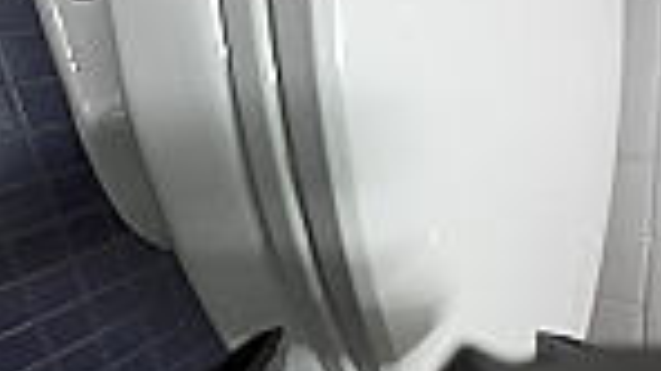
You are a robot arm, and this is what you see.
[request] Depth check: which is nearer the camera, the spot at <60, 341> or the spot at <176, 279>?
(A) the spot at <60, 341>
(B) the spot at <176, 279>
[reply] A
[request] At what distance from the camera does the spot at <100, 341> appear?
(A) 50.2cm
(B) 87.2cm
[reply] A
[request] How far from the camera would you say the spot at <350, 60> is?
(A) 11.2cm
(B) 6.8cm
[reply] A
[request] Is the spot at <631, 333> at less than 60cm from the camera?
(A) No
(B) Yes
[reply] B
